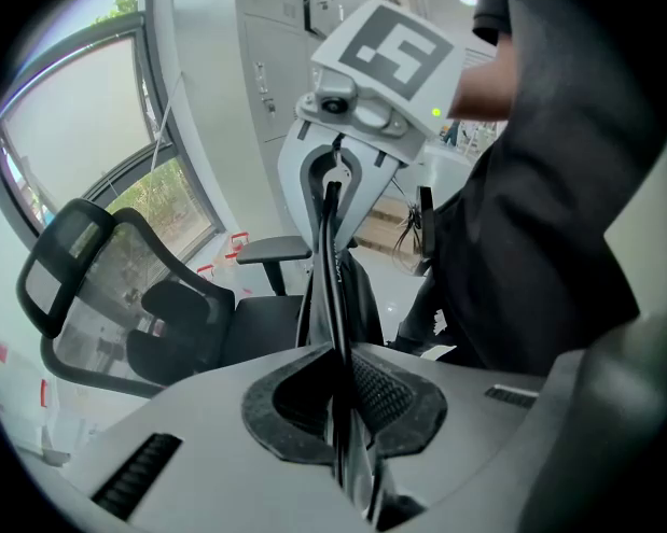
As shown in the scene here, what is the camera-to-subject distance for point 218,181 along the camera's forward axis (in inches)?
26.27

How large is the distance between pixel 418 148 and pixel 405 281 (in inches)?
45.37

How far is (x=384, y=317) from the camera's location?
102.6cm

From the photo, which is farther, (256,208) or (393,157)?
(256,208)

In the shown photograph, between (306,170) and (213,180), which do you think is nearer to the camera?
(306,170)

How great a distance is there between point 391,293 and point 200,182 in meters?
1.44

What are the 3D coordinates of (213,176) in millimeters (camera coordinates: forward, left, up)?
(658, 612, 465)

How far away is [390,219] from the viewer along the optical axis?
137.2 centimetres

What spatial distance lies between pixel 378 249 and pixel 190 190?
1436 millimetres

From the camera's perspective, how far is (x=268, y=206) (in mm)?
657

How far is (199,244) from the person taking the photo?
3.089ft

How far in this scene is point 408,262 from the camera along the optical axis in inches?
47.26

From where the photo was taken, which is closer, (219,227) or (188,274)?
(188,274)

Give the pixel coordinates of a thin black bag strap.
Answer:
[333, 283]

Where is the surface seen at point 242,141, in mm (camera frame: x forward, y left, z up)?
(437, 313, 433)

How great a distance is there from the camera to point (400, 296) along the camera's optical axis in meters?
1.08

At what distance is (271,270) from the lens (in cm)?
51.5

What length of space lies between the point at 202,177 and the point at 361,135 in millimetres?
1081
